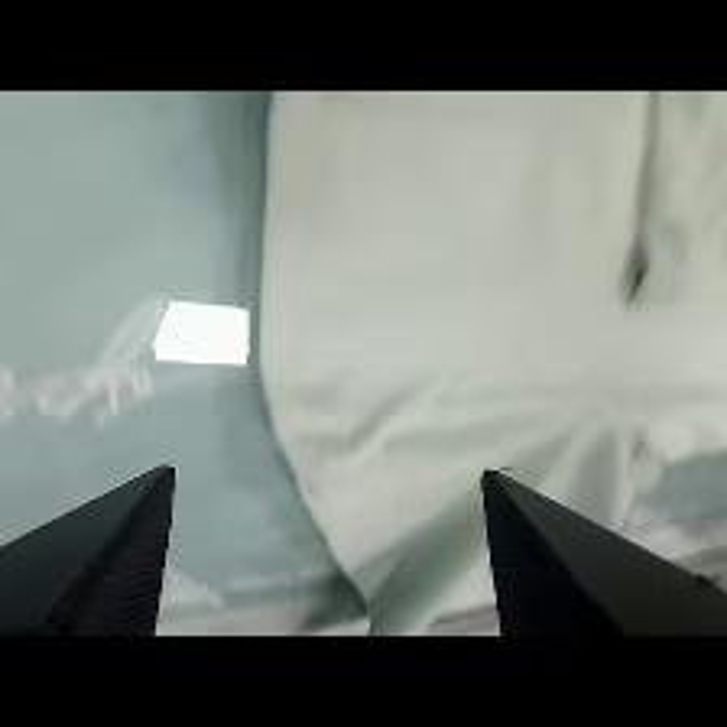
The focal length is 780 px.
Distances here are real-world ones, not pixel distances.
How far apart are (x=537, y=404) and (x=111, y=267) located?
20.9 cm

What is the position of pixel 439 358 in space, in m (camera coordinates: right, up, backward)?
(0.039, 0.007, -0.299)

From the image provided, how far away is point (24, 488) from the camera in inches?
9.66

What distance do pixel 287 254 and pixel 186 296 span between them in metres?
0.03

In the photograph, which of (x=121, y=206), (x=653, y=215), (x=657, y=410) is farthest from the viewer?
(x=657, y=410)

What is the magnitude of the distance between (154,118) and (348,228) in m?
0.07

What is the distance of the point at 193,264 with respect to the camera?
0.23 m

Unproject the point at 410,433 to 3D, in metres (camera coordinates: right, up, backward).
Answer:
(0.029, -0.023, -0.320)

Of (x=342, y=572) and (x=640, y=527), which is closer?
(x=342, y=572)

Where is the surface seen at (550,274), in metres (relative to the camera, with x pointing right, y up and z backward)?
(0.081, 0.039, -0.298)

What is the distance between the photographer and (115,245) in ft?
0.69

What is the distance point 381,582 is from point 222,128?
0.835 ft

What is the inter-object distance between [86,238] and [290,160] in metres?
0.06

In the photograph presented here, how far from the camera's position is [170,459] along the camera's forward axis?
267 millimetres

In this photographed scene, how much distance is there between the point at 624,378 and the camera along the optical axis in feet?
1.23

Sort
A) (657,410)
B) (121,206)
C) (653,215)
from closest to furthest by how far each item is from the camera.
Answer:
(121,206) → (653,215) → (657,410)

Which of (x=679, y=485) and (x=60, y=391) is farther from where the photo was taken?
(x=679, y=485)

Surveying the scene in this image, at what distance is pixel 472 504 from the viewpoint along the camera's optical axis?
38.2cm

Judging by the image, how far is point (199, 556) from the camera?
1.013 feet

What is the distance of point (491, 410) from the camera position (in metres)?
0.34

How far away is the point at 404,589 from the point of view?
0.40 metres

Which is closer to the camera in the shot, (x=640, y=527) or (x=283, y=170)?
(x=283, y=170)

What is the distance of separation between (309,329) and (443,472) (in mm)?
122
